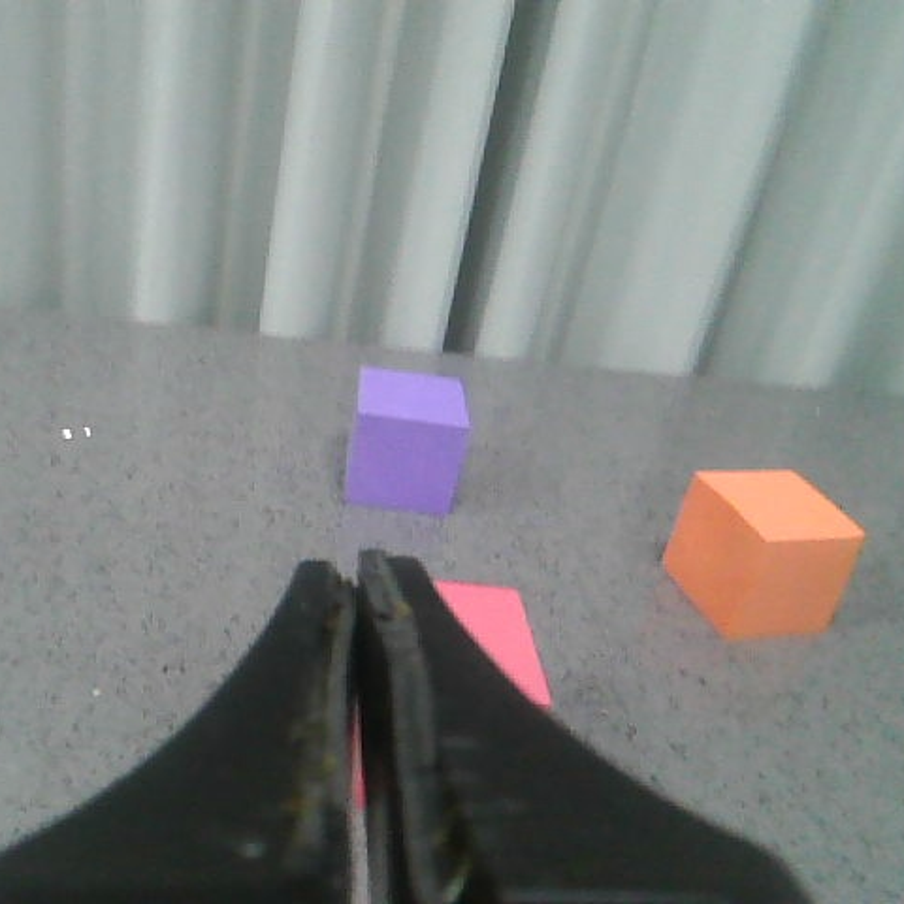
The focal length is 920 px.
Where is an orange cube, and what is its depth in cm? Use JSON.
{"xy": [759, 550], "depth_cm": 43.4}
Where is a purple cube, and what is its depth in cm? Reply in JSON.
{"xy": [409, 443], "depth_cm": 49.6}
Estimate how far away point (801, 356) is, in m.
0.778
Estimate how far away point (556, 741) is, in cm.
7.6
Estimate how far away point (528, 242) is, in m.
0.701
